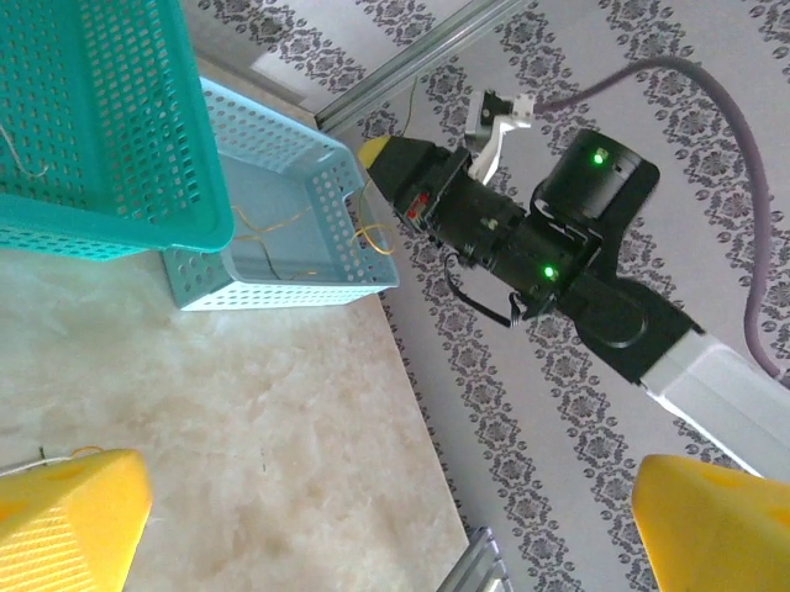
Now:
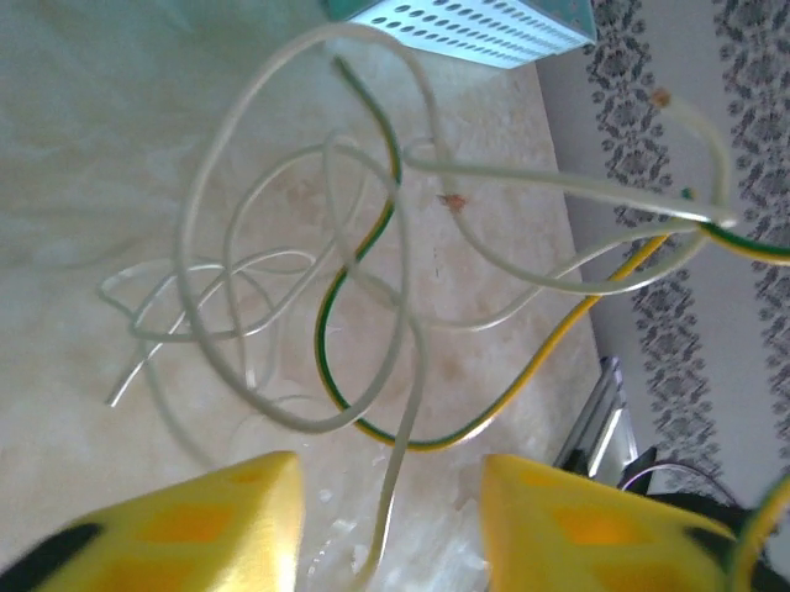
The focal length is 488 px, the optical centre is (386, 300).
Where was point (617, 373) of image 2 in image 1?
[493, 543]
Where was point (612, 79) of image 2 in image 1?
[441, 298]
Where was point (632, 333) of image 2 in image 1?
[496, 502]
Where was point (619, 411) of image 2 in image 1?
[498, 580]
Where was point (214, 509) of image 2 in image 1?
on the gripper
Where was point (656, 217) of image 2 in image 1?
[491, 399]
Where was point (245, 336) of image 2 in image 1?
hidden
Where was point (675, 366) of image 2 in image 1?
[537, 530]
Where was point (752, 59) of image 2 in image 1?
hidden
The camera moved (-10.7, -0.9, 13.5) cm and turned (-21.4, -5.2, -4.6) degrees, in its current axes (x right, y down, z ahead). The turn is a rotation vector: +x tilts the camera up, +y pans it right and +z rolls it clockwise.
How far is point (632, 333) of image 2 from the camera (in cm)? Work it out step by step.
Match in image 1: (496, 502)
Lens distortion: small
Corrected for the turn = (496, 502) rotated by (21.4, 5.2, 4.6) degrees = (524, 321)
Disparity in x = 524 − 632 = -108 px
Pixels from centre = 524 − 386 = 138 px
Depth = (focal length × move right − pixels from centre × move ahead) ÷ disparity = (488 × (-10.7) − 138 × 13.5) ÷ (-108) = (-5221.6 − 1863) ÷ (-108) = -7084.6 ÷ (-108) = 65.6 cm
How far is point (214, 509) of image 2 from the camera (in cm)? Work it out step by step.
Match in image 1: it moves with the camera, so can't triangulate
Depth by eye ≈ 7.1 cm
